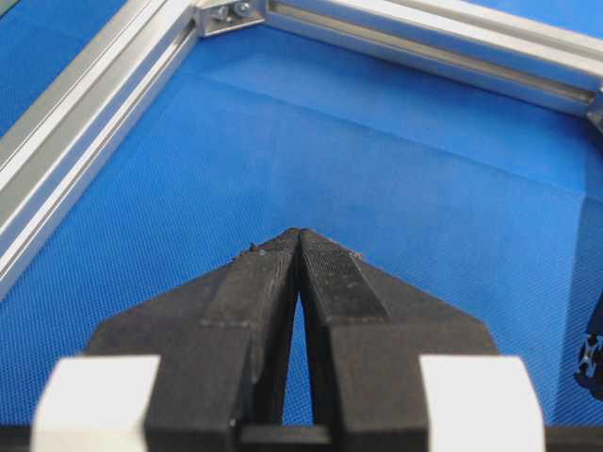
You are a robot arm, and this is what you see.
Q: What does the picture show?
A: A dark two-fingered gripper with pale patches reaches over a blue textured surface framed by silvery metal rails, with a dark object partly visible at the right edge.
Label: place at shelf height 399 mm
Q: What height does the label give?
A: The label gives a height of 399 mm.
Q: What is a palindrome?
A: A palindrome is a word or phrase that reads the same forwards and backwards.
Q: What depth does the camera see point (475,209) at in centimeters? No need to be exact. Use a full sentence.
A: Along the camera's viewing axis, point (475,209) is 27cm out.
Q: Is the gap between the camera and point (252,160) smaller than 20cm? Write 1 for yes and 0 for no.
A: 0
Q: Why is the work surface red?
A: The surface isn't red; it's blue.
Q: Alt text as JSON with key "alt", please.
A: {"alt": "Dark gripper fingers over a blue textured surface edged with metal rails"}
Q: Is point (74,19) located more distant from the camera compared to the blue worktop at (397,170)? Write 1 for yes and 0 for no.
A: 1
